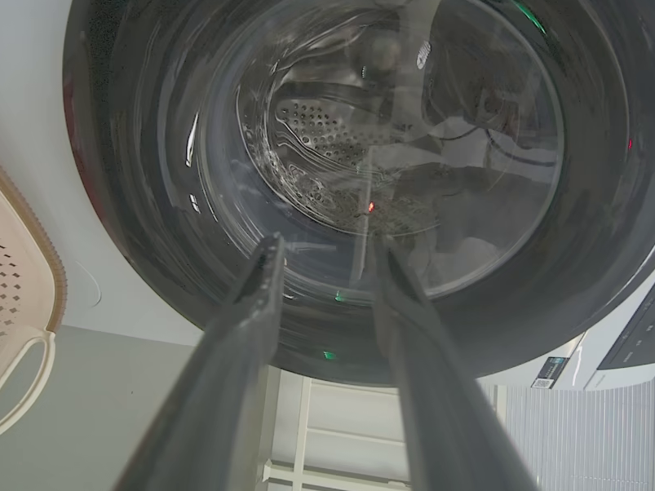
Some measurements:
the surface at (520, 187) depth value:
13 inches
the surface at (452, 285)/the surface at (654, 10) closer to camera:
the surface at (654, 10)
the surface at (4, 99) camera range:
15 inches
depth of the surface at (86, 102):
13 inches
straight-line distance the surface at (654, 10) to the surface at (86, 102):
16 inches
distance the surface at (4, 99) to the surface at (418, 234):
17 inches
